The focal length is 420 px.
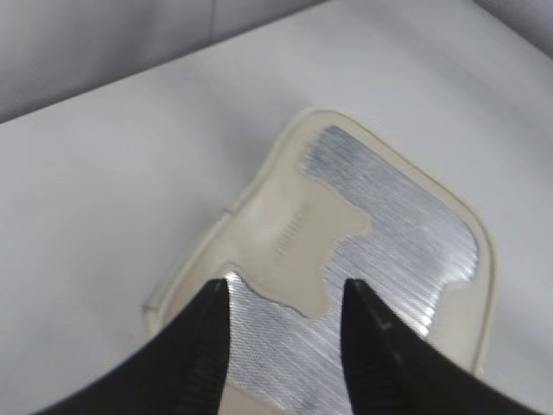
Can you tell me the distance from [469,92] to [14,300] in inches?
20.61

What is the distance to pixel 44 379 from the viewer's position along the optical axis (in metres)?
0.275

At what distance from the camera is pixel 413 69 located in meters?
0.531

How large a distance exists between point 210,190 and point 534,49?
1.724 ft

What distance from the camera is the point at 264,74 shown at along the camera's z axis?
46.2 cm

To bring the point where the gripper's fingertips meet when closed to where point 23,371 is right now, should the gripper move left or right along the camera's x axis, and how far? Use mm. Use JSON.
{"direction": "left", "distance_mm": 165}

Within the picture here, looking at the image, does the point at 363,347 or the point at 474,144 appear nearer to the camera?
the point at 363,347

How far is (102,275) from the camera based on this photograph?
0.315m

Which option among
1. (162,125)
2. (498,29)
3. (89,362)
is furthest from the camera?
(498,29)

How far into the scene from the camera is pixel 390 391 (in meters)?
0.074

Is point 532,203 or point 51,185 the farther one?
point 532,203

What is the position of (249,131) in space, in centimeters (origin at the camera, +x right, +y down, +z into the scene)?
(-2.7, -6.1, 41.8)

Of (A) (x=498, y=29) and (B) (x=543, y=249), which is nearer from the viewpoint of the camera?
(B) (x=543, y=249)

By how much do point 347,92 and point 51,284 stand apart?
13.80 inches

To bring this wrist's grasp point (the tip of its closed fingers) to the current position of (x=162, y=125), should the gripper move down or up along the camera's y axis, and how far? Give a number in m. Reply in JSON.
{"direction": "up", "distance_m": 0.098}

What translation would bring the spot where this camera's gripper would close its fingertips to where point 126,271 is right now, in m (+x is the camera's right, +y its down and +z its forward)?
(-0.115, 0.023, 0.201)

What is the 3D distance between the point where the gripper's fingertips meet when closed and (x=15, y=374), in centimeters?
24.2

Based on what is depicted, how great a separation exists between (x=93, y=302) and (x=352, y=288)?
252 mm

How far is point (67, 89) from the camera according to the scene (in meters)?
0.460

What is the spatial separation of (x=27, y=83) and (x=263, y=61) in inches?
9.41

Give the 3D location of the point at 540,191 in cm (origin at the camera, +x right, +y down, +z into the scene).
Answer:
(29.5, -0.2, 47.9)

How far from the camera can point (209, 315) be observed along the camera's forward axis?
0.094 metres

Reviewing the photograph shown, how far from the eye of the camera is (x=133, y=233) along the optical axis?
1.103 feet

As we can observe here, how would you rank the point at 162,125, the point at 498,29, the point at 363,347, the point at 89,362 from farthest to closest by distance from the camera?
the point at 498,29 > the point at 162,125 > the point at 89,362 > the point at 363,347

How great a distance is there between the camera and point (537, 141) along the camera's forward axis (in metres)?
0.518

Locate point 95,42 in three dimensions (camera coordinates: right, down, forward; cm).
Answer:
(-18.9, -15.7, 44.7)

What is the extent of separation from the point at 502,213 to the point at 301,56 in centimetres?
27.9
